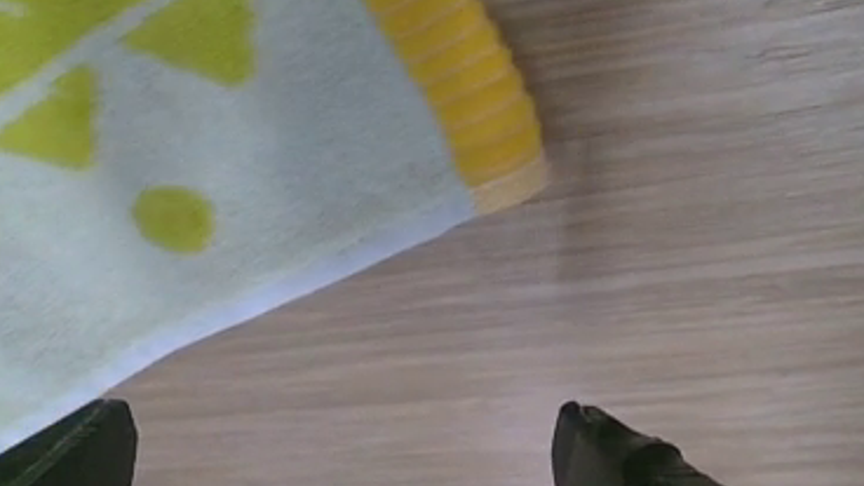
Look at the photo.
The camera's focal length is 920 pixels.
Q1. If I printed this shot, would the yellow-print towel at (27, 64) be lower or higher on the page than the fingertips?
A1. In the shot, the yellow-print towel at (27, 64) appears higher than the fingertips.

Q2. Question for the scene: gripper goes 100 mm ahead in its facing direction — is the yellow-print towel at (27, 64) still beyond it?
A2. no

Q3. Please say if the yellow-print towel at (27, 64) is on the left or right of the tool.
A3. The answer is left.

